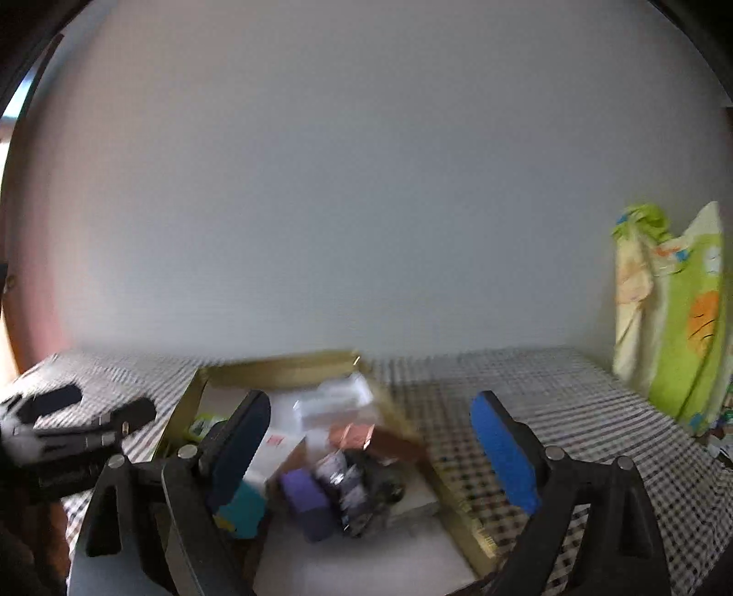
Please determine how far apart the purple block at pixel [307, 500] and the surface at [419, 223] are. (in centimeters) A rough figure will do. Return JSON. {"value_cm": 34}
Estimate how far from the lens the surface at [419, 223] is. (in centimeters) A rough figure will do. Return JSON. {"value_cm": 37}
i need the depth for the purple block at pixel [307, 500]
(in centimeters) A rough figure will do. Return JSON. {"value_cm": 13}
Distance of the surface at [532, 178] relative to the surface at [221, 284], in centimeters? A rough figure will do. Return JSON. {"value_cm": 50}
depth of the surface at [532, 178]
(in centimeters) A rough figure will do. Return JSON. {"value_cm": 35}
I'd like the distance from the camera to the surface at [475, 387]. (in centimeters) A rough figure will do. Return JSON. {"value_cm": 32}
